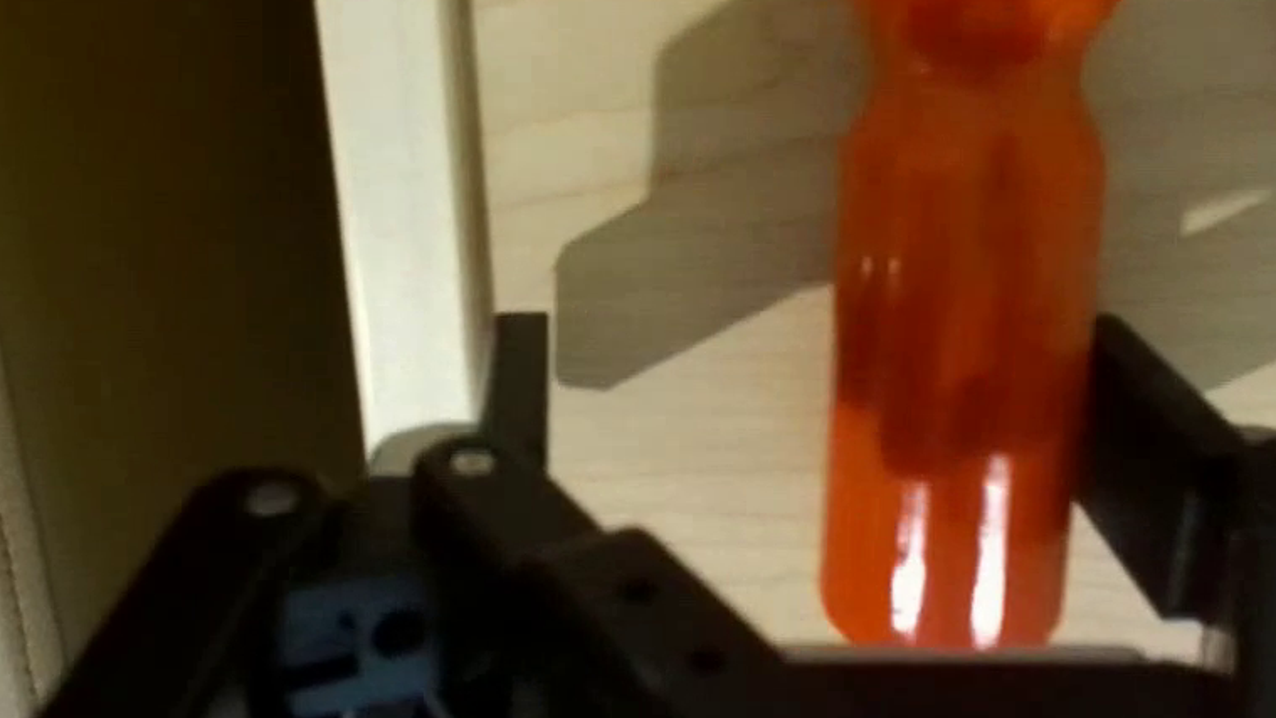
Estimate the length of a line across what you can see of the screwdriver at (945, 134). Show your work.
Actual span ≈ 2.7 cm
Edges: (849, 130), (1098, 142)
Span in the image = sqrt((1098 - 849)^2 + (142 - 130)^2) = 249 px
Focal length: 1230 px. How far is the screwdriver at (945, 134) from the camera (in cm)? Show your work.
Distance from the camera = focal length * actual span / span in the image = 1230 * 2.7 / 249 = 13.3 cm
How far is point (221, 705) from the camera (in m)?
0.089
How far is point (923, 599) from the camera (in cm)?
14.6
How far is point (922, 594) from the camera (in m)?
0.146
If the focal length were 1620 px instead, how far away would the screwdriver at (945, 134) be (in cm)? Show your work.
Distance from the camera = focal length * actual span / span in the image = 1620 * 2.7 / 249 = 17.6 cm
